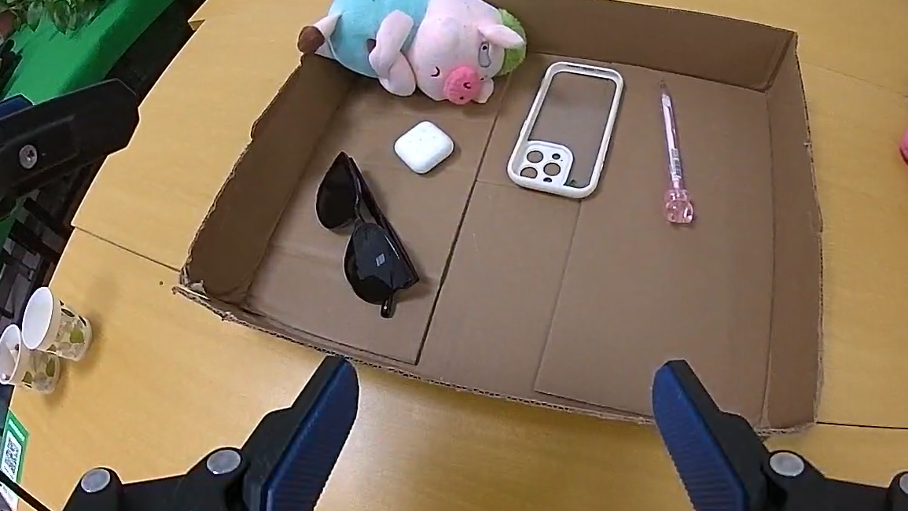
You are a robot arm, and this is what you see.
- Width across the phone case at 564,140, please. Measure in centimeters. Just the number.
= 7.8
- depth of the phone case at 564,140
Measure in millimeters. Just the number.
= 417
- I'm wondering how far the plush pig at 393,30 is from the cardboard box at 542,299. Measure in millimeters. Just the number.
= 253
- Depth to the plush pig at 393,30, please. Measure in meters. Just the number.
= 0.375
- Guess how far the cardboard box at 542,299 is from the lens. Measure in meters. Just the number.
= 0.352
